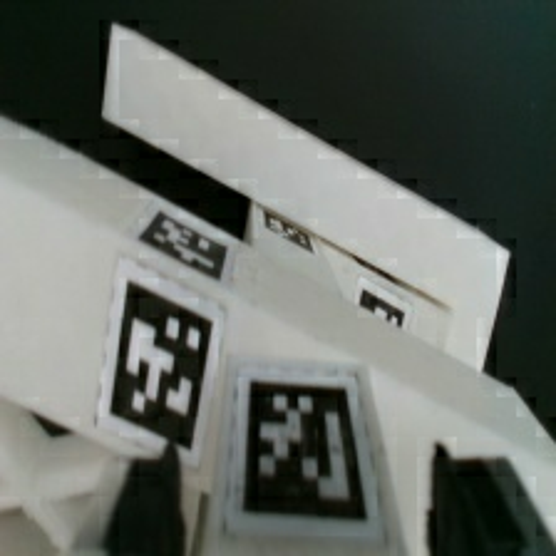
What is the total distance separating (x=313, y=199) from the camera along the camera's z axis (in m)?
0.162

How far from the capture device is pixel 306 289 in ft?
0.382

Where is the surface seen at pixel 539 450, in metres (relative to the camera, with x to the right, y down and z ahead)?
(0.070, 0.027, 0.107)

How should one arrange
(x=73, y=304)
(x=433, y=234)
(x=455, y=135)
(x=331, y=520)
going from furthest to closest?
(x=455, y=135) → (x=433, y=234) → (x=73, y=304) → (x=331, y=520)

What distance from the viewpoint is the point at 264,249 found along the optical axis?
13.3cm

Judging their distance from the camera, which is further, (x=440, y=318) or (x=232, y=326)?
(x=440, y=318)

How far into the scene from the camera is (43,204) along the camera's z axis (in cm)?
8.8

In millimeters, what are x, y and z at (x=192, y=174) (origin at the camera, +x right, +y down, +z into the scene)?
(-42, -26, 184)

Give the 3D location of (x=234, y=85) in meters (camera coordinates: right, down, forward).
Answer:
(-0.022, -0.049, 0.180)

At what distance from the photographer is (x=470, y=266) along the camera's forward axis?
0.173 m

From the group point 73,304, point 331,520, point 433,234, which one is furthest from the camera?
point 433,234

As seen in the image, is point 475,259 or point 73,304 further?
point 475,259

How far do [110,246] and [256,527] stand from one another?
5.2 centimetres

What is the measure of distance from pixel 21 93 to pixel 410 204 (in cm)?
17.3

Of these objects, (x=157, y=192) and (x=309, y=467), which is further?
(x=157, y=192)

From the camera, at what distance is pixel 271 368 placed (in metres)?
0.083

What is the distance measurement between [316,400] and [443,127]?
0.142 meters

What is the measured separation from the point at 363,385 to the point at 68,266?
0.223 ft

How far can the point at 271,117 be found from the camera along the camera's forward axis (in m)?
0.156

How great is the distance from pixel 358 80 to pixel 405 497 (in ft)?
0.377

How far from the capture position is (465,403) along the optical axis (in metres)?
0.109

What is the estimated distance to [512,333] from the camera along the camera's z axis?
0.685ft

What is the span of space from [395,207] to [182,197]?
0.097 meters
